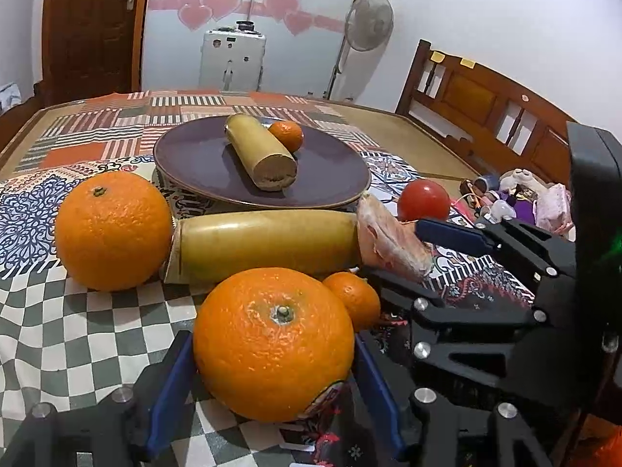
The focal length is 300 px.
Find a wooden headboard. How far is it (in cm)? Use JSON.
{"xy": [499, 125], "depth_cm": 98.4}
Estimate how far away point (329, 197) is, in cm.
22.8
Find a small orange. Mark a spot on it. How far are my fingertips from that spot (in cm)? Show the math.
Where the fingertips would meet: pixel (274, 338), depth ≈ 13.1 cm
Small orange: pixel (359, 298), depth ≈ 13.8 cm
Ahead = object depth - fingertip depth = 13.8 - 13.1 = 0.7 cm
Right of the fingertips ≈ 4.1 cm
Down from the fingertips ≈ -1.6 cm
Distance = √(ahead² + right² + down²) = √(0.7² + 4.1² + (-1.6)²) = 4.5 cm
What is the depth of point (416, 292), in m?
0.14
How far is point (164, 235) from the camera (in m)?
0.14
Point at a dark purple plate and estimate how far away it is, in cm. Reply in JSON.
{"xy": [195, 154], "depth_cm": 25.2}
